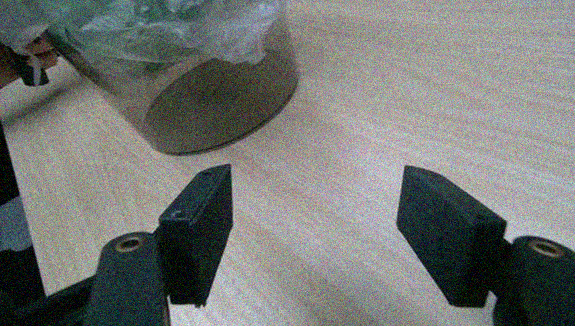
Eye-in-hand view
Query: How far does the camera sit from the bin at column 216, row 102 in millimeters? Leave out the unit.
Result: 186
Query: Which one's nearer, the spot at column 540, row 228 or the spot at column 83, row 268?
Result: spot at column 540, row 228
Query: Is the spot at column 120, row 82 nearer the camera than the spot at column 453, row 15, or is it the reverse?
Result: spot at column 120, row 82
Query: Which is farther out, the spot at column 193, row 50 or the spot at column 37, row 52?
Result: spot at column 37, row 52
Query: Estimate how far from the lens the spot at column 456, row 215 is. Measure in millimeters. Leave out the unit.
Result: 70
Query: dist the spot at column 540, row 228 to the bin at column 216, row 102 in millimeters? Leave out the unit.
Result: 174
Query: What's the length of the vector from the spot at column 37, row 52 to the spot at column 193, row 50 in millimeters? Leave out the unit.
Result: 293
